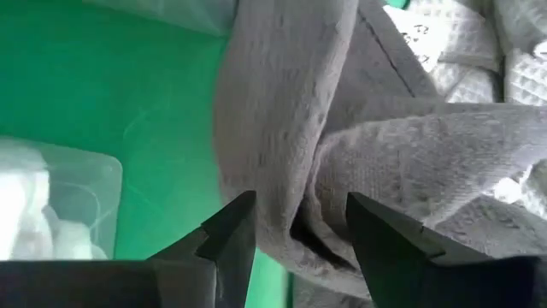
[request] Would lifting the white tag near (x=424, y=31) straight up in the picture leave it on the right side of the image?
[reply] yes
[request] Gripper's leading side when heading for the white tag near (x=424, y=31), camera view: right or left?
[reply] right
